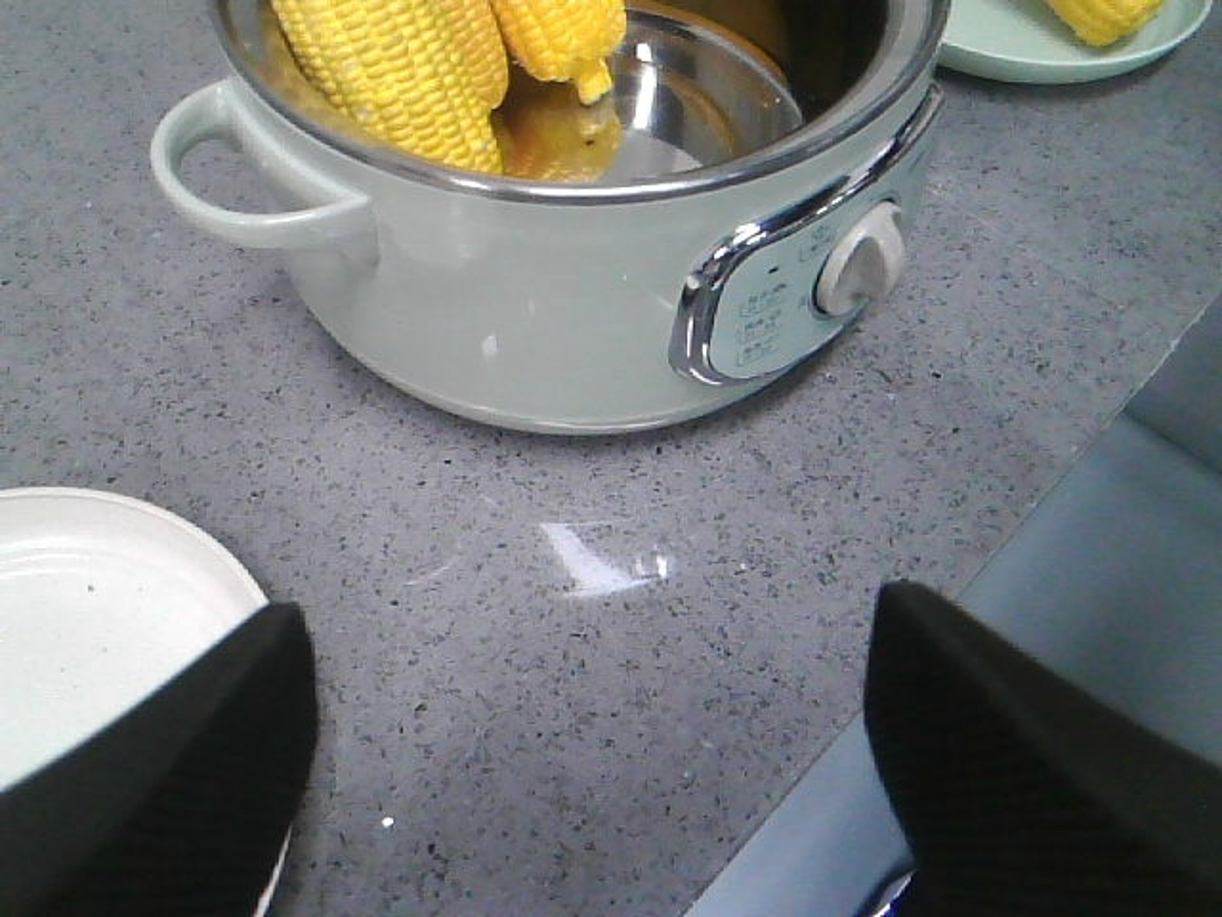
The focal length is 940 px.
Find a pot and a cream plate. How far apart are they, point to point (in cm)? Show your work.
Pot: at (638, 297), depth: about 27.7 cm
Cream plate: at (999, 39), depth: about 49.0 cm
Offset in the image plane: about 25.4 cm
Depth offset = 49.0 - 27.7 = 21.3 cm
Total distance = sqrt(offset in the image plane^2 + depth offset^2) = sqrt(25.4^2 + 21.3^2) = 33.1 cm
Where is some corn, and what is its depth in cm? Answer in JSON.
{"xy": [562, 39], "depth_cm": 34.8}
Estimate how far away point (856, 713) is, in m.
0.31
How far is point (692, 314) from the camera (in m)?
0.28
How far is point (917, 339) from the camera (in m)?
0.39
